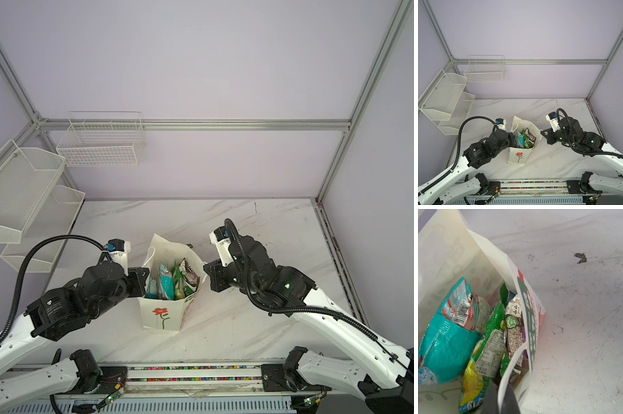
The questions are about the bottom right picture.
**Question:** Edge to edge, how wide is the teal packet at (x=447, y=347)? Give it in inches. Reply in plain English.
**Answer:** Edge to edge, the teal packet at (x=447, y=347) spans 2.5 inches.

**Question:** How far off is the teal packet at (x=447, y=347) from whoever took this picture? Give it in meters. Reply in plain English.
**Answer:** The depth of the teal packet at (x=447, y=347) is 0.217 meters.

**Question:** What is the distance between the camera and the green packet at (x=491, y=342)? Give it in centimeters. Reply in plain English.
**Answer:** The green packet at (x=491, y=342) appears at a camera distance of 22.8 centimeters.

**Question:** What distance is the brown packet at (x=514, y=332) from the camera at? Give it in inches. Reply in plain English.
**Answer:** The distance from the camera to the brown packet at (x=514, y=332) is 8.8 inches.

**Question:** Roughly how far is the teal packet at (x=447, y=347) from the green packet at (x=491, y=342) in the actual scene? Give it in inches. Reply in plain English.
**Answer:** The distance from the teal packet at (x=447, y=347) to the green packet at (x=491, y=342) is 2.2 inches.

